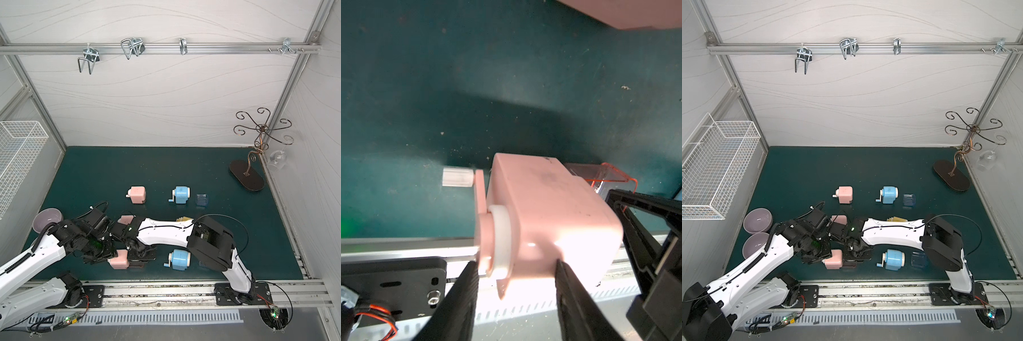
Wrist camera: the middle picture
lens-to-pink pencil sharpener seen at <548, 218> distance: 3.6 in
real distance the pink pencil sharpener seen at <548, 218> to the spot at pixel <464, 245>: 4.2 in
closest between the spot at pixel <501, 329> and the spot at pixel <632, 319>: The spot at pixel <632, 319>
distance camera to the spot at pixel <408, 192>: 5.4 in
